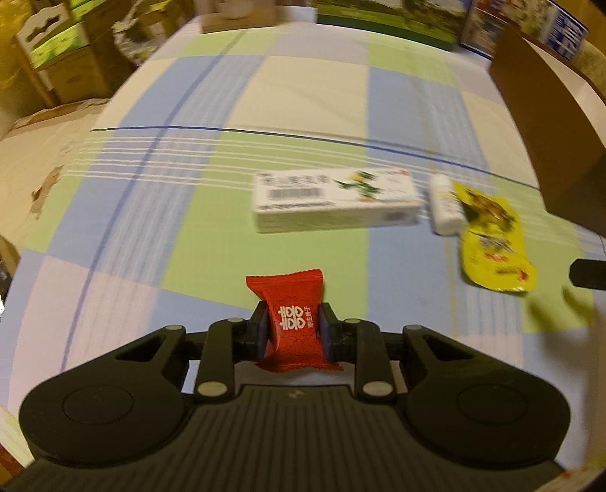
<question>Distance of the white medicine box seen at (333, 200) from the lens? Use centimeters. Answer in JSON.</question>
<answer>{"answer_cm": 19.8}</answer>
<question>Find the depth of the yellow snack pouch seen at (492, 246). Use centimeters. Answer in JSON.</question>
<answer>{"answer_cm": 19.6}</answer>
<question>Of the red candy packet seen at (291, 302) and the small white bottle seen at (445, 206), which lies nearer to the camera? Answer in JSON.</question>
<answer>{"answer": "red candy packet"}</answer>
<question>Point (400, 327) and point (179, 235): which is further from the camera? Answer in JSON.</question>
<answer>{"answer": "point (179, 235)"}</answer>
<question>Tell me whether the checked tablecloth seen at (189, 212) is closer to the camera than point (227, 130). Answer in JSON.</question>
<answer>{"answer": true}</answer>
